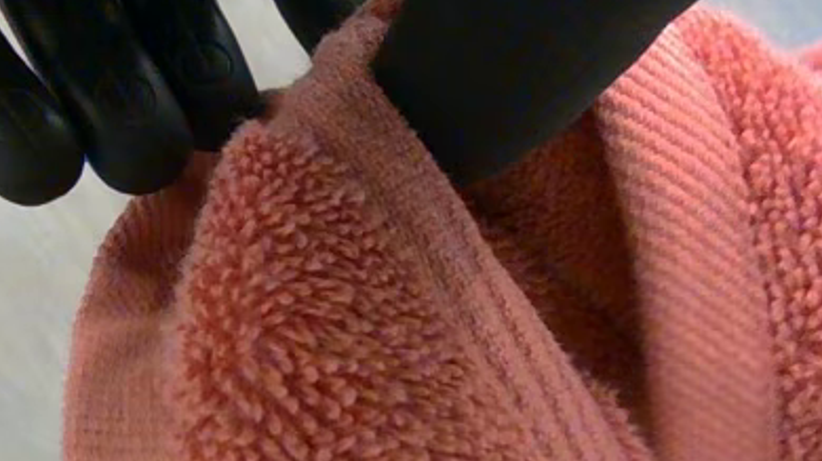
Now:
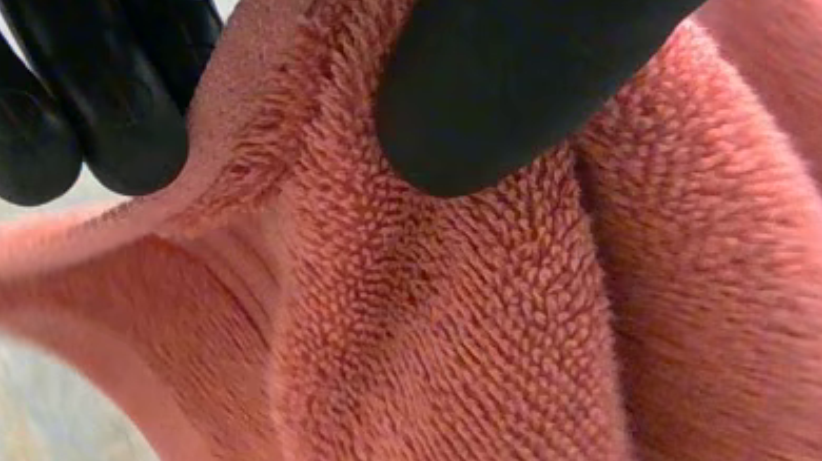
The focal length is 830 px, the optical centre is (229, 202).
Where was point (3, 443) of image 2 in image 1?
out of view
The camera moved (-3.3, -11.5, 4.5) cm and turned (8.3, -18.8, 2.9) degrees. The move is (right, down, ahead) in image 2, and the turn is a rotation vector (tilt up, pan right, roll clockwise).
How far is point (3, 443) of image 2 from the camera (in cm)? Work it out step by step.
In image 1: out of view, so can't triangulate
Estimated depth ≈ 52.8 cm
